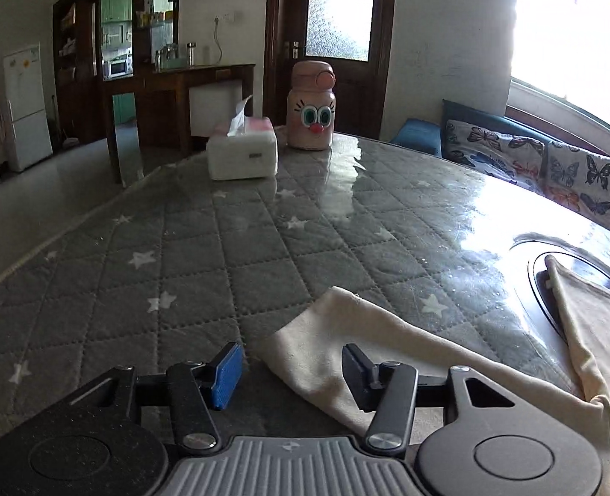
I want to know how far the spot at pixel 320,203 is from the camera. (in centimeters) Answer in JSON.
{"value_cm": 34.6}

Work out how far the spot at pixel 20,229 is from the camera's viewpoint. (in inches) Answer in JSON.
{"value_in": 58.3}

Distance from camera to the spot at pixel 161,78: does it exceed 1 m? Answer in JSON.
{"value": true}

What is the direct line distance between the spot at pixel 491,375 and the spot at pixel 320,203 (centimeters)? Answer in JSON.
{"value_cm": 24.3}

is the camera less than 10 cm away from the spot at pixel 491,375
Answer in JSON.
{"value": false}

